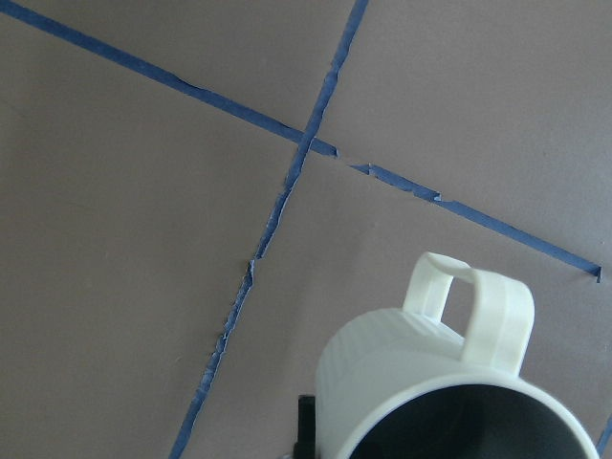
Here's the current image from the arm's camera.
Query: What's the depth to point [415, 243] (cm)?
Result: 38.2
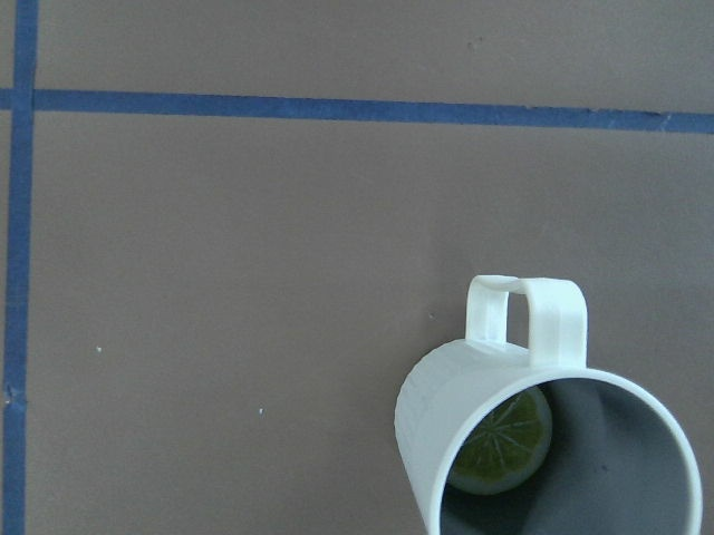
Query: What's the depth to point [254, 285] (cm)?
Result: 24.1
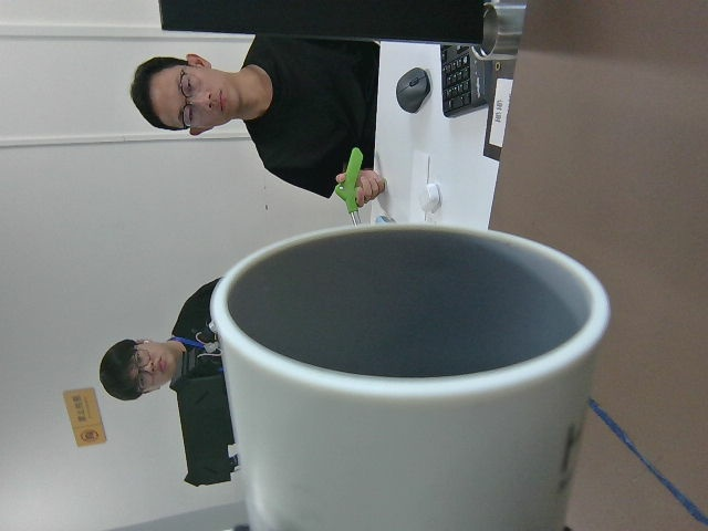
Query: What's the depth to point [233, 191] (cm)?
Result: 247.5
